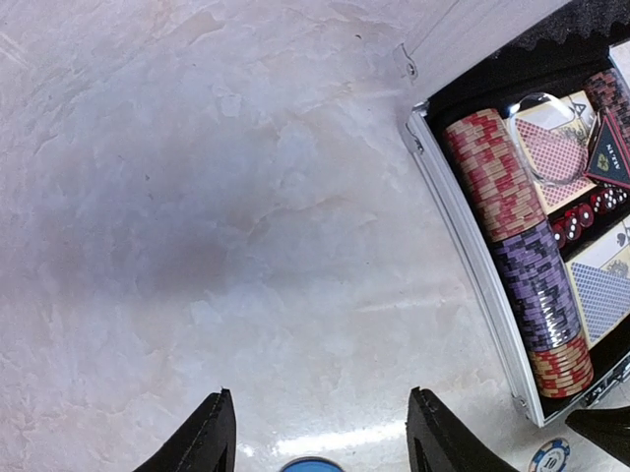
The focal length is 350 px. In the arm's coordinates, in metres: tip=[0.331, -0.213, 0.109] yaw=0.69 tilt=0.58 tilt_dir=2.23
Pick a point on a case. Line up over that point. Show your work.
Case: pixel (530, 46)
Where the gripper would land: (315, 345)
Error right in the picture: about 0.134 m
Error up in the picture: about 0.172 m
Picture right, in the arm's axes = (cos(yaw), sin(yaw)) = (cos(0.69), sin(0.69)) = (0.771, 0.637)
Picture up, in the arm's axes = (-sin(yaw), cos(yaw)) = (-0.637, 0.771)
Move = error right * picture right + error up * picture up = 0.134 * (0.771, 0.637) + 0.172 * (-0.637, 0.771) = (-0.006, 0.218) m
New position = tip + move = (0.331, -0.213) + (-0.006, 0.218) = (0.325, 0.005) m
Distance to move = sqrt((-0.006)^2 + 0.218^2) = 0.218 m
Lined up already (within 0.02 m)? 0.218 >= 0.02, so no
